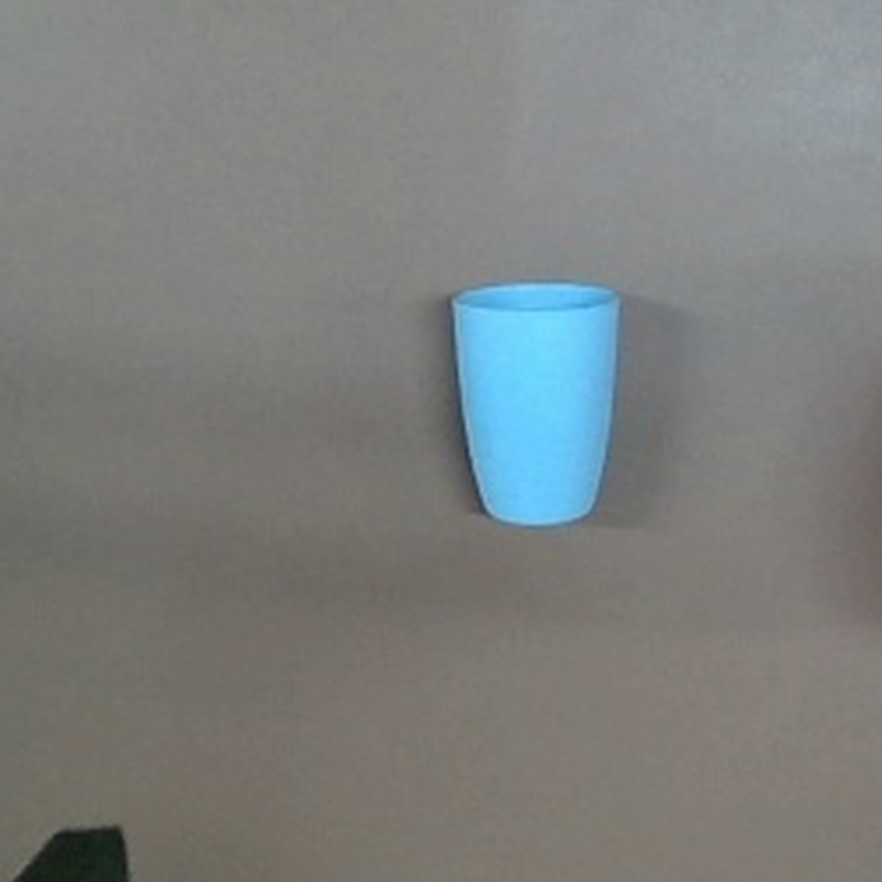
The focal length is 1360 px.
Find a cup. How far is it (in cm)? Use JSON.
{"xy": [537, 344], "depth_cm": 61.7}
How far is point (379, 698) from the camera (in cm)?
70.9
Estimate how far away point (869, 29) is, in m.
0.663
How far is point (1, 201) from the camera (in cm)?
67.7
